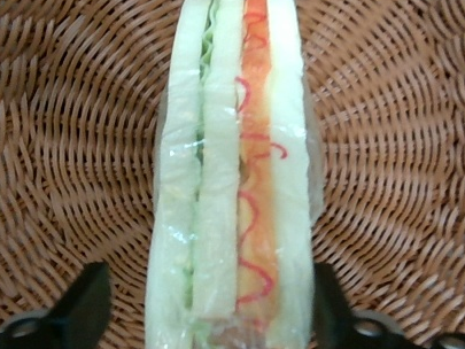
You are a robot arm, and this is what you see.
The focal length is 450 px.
How much do the fingers need to go left or right to get in line with the round reddish-brown wicker basket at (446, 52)? Reply in plain English.
Answer:
Roughly 11.0 centimetres right.
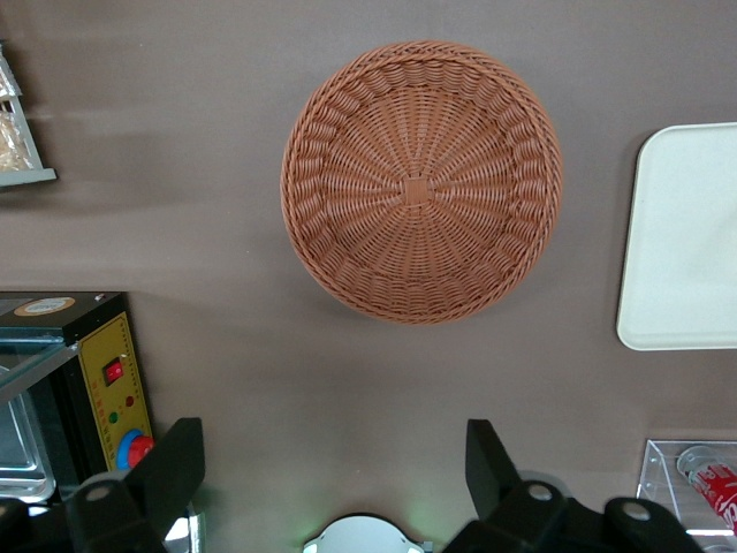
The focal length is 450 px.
How much do the fingers need to go left or right to get in line with the round reddish-brown wicker basket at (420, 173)? Reply in plain English.
Answer:
Roughly 7.0 centimetres right.
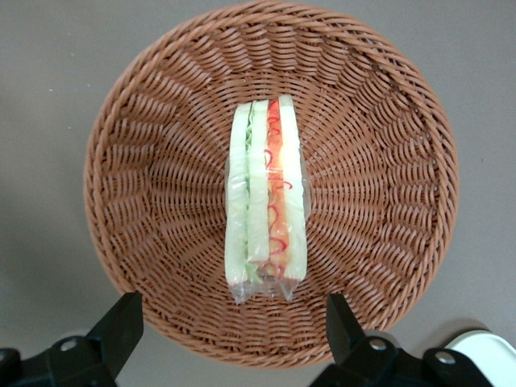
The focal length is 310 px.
How much do the fingers need to go left or right to get in line with the round reddish-brown wicker basket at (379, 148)? Reply in plain English.
Answer:
Roughly 11.8 centimetres right.
